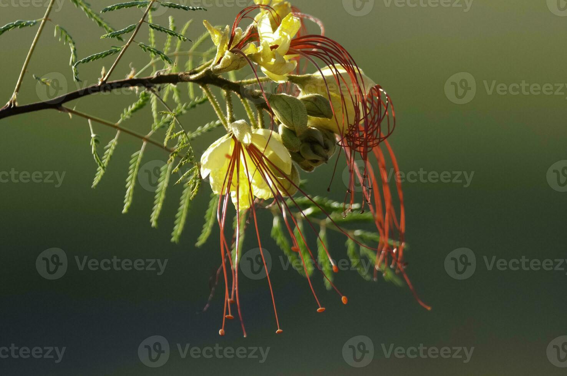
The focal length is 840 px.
1. Estimate how far from the lens the thin twig at x=115, y=127 is. I need it in centimetres. Number only.
26.9
2. What's the 3D distance the thin twig at x=115, y=127 to the yellow flower at x=248, y=164? I need it in centimetres. Number only.
4.6
3. Taking 30 cm as the threshold, is the surface at x=334, y=123 beyond it from the camera? Reply YES or NO.
NO.
4. Please tell me the depth of the yellow flower at x=248, y=164 as seen from the camera. I need it in centimetres. Number only.
26.0
5. How far into the scene is the surface at x=239, y=42, counting from the camera? I need it in centimetres. Number only.
24.9
